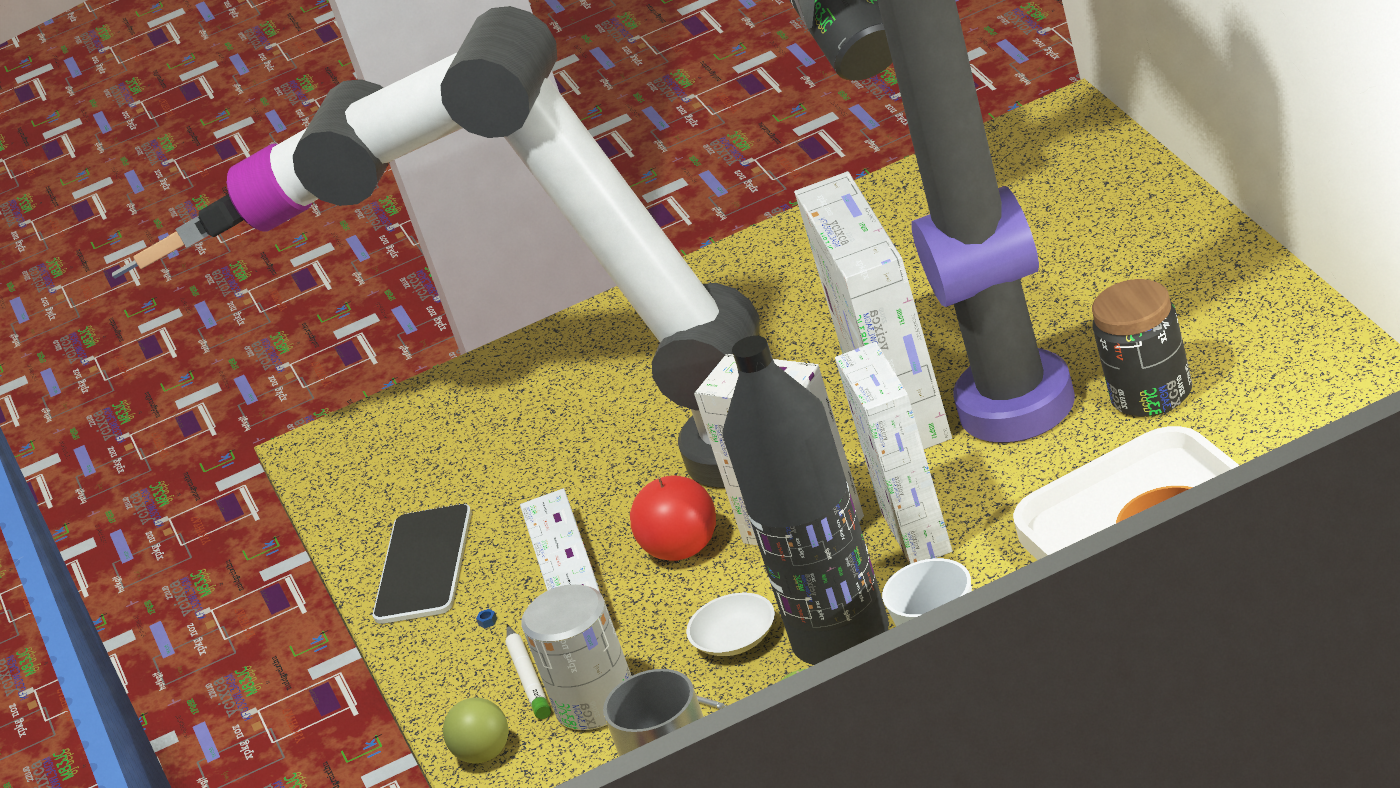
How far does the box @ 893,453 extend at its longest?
20 centimeters
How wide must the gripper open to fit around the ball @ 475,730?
6 centimeters
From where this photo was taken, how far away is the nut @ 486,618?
308 centimeters
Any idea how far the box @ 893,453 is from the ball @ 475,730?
43 centimeters
